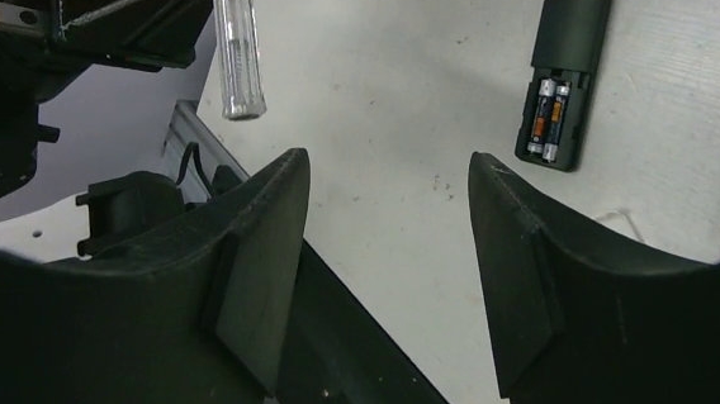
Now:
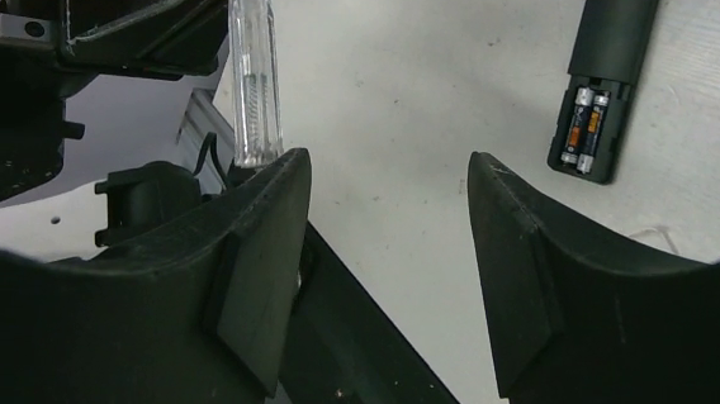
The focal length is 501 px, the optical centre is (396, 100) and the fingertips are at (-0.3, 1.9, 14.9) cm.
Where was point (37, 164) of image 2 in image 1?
[11, 167]
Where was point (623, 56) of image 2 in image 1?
[582, 47]
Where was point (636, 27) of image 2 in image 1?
[594, 18]
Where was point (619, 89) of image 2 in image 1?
[579, 78]
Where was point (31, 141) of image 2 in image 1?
[5, 144]
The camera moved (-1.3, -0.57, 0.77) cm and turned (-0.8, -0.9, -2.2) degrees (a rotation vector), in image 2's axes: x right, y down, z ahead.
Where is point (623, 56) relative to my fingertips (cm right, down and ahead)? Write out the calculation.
Same point in image 1: (582, 47)
Lens distortion: small
Corrected for the turn = (582, 47) rotated by (0.8, 0.9, 2.2) degrees = (593, 47)
Shift in x = 593 - 623 = -30 px
Pixels from centre = 593 - 396 = 197 px
Depth = (focal length * move right - pixels from centre * move ahead) / shift = (501 * (-1.3) - 197 * 0.77) / (-30) = (-651.3 - 151.69) / (-30) = -802.99 / (-30) = 26.8 cm
Right of the camera = (x - centre x) * depth / focal length = (623 - 396) * 26.8 / 501 = 12.1 cm
Down from the camera = (y - centre y) * depth / focal length = (56 - 100) * 26.8 / 501 = -2.4 cm
Offset = (right, down, depth) - fingertips = (12.1, -2.4, 26.8) - (-0.3, 1.9, 14.9) = (12.4, -4.3, 11.9) cm
Would closing now pinch that exact spot? no
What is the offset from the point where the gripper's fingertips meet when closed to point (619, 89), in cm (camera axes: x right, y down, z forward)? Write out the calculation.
Same point in image 1: (579, 78)
Lens distortion: small
Corrected for the turn = (579, 78) rotated by (0.8, 0.9, 2.2) degrees = (589, 78)
Shift in x = 589 - 619 = -30 px
Pixels from centre = 589 - 396 = 193 px
Depth = (focal length * move right - pixels from centre * move ahead) / shift = (501 * (-1.3) - 193 * 0.77) / (-30) = (-651.3 - 148.61) / (-30) = -799.91 / (-30) = 26.7 cm
Right of the camera = (x - centre x) * depth / focal length = (619 - 396) * 26.7 / 501 = 11.9 cm
Down from the camera = (y - centre y) * depth / focal length = (89 - 100) * 26.7 / 501 = -0.6 cm
Offset = (right, down, depth) - fingertips = (11.9, -0.6, 26.7) - (-0.3, 1.9, 14.9) = (12.2, -2.5, 11.8) cm
Would closing now pinch that exact spot? no
